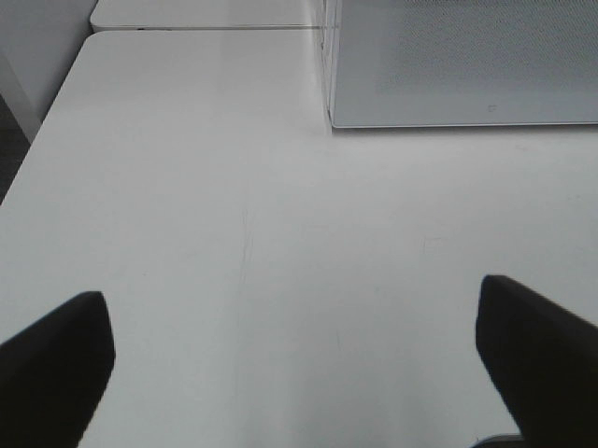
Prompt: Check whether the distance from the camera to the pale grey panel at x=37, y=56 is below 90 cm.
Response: Yes

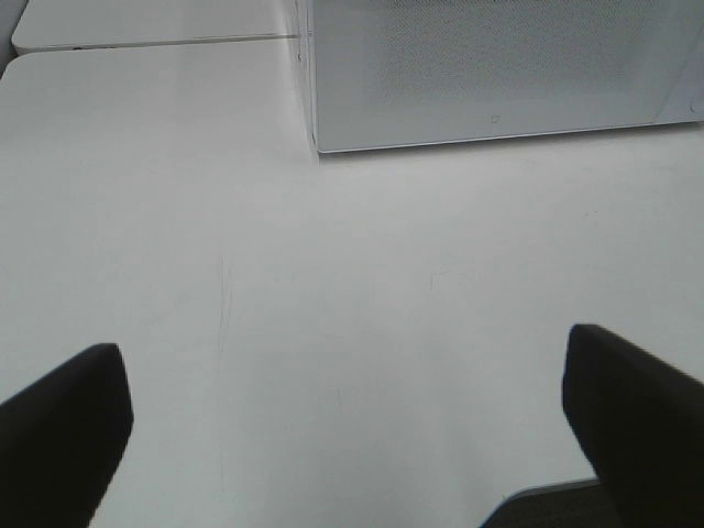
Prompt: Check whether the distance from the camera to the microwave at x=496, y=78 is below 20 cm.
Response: No

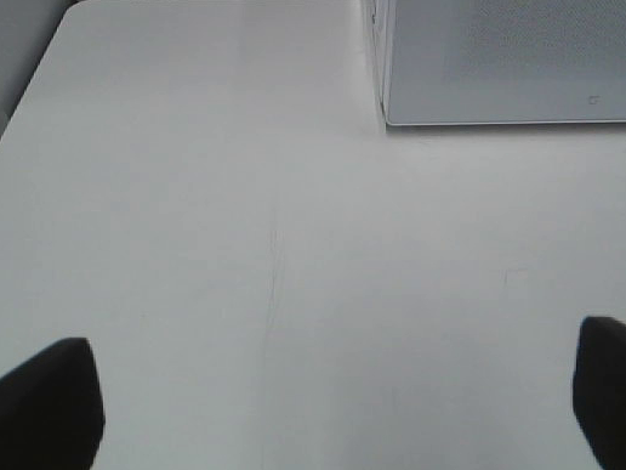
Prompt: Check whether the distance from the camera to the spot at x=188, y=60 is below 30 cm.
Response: No

